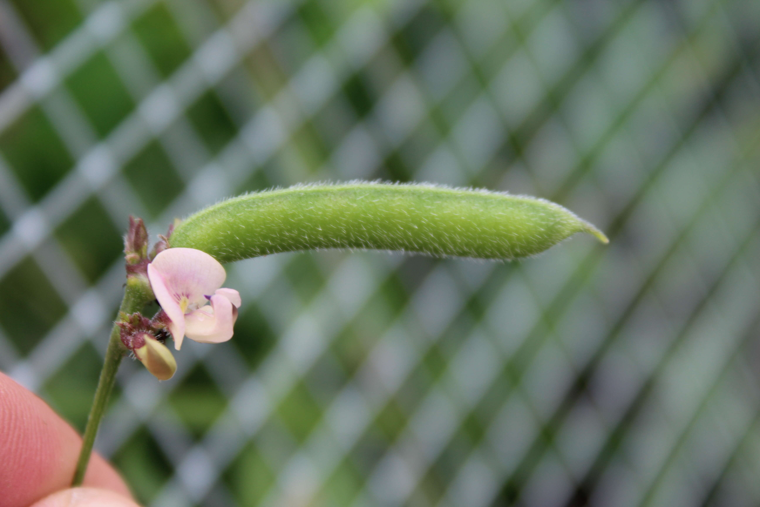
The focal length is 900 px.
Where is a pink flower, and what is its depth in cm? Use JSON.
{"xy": [193, 295], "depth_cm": 6.9}
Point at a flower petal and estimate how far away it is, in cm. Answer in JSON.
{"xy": [168, 304], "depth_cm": 6.5}
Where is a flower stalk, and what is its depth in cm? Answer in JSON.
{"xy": [109, 371], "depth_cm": 7.0}
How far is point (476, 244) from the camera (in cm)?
7.5
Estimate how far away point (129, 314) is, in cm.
6.9
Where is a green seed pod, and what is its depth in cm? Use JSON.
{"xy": [379, 222], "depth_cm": 7.4}
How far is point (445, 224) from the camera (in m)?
0.075
